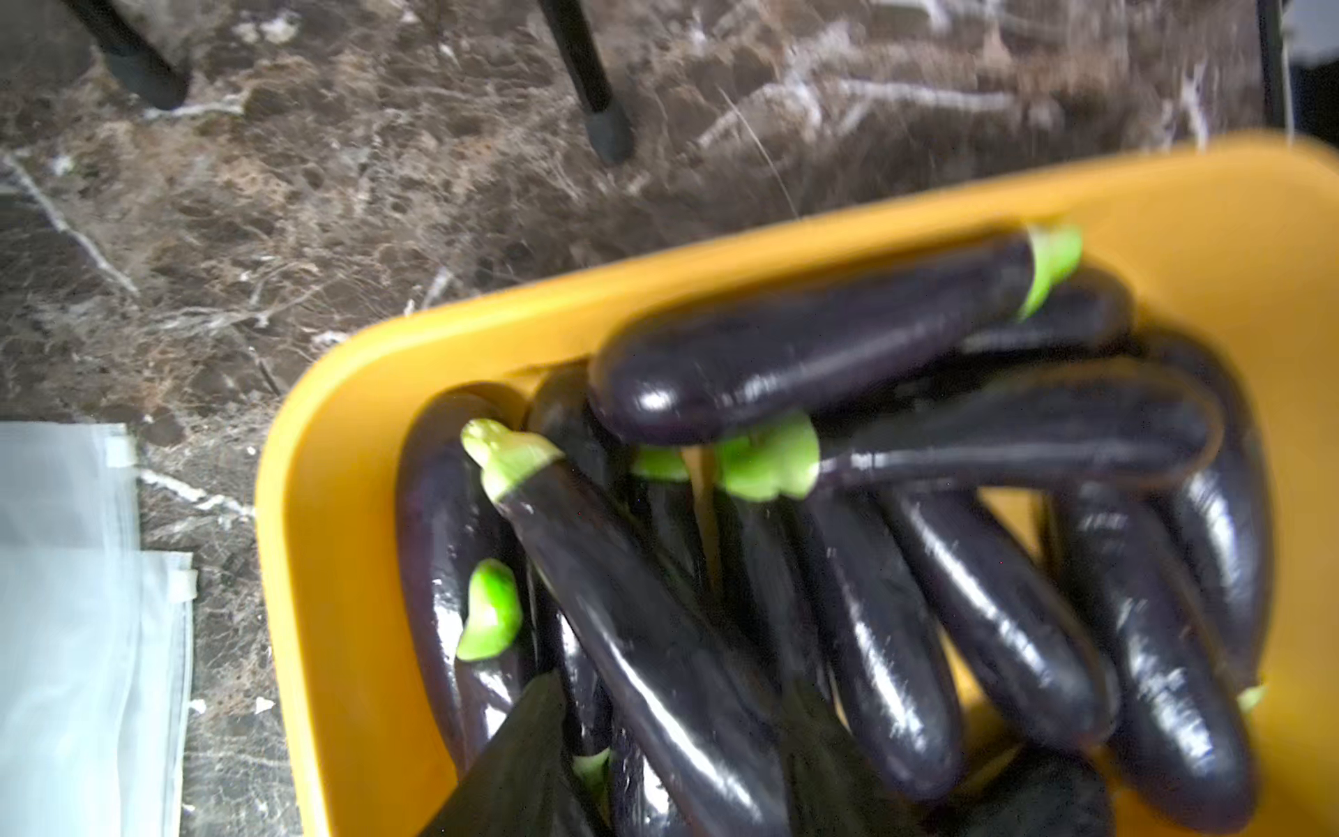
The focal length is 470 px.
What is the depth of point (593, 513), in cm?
13.4
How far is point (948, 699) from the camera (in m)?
0.164
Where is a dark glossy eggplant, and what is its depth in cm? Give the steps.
Position in the image: (876, 623)
Edges: (829, 660), (937, 629)
Size in the image = √((937 − 829)² + (660 − 629)²) = 112 px
Physical size ≈ 4.1 cm
Depth = focal length × physical size / size in the image = 470 × 4.1 / 112 = 17.2 cm
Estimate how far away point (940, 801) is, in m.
0.168
